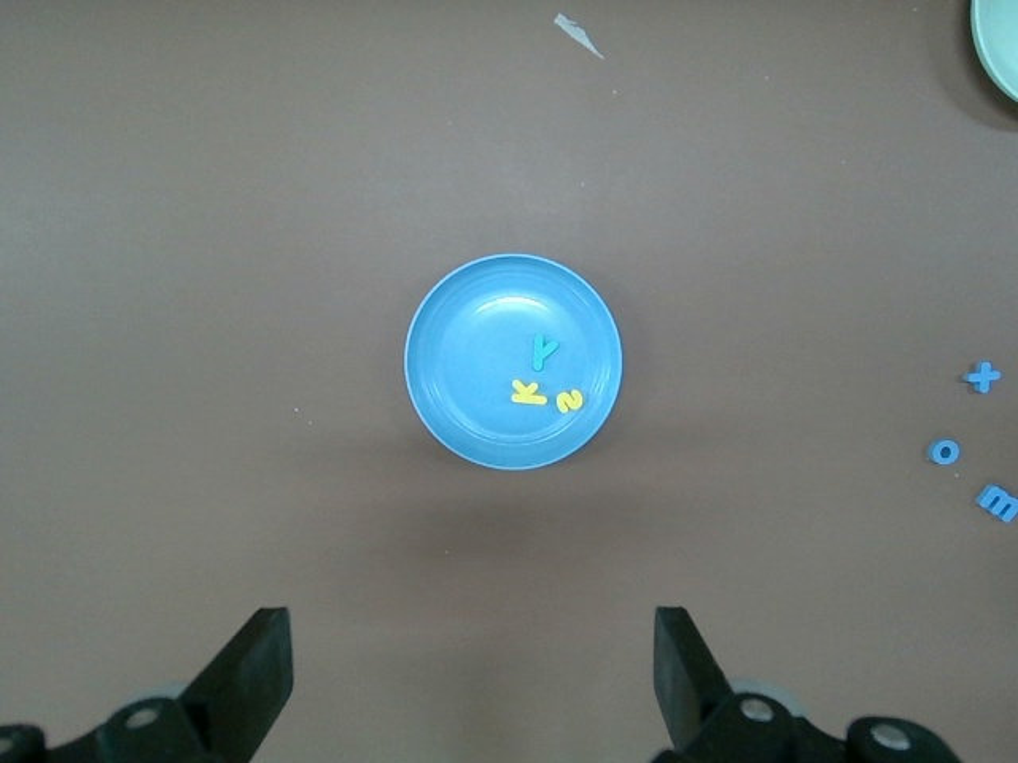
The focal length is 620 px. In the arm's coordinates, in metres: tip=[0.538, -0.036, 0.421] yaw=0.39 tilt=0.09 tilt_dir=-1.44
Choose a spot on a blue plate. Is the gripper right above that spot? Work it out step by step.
Blue plate: at (462, 318)
Where the gripper would land: (513, 375)
Error right in the image ≈ -0.047 m
Error up in the image ≈ 0.054 m
Image right, in the arm's axes = (cos(yaw), sin(yaw)) = (cos(0.39), sin(0.39)) = (0.925, 0.380)
Image up, in the arm's axes = (-sin(yaw), cos(yaw)) = (-0.380, 0.925)
Move = error right × image right + error up × image up = -0.047 × (0.925, 0.380) + 0.054 × (-0.380, 0.925) = (-0.064, 0.032) m
Goal = tip + move = (0.538, -0.036) + (-0.064, 0.032) = (0.474, -0.004) m
Distance to move = √((-0.064)² + 0.032²) = 0.072 m
Lined up (within 0.02 m)? 0.072 ≥ 0.02, so no
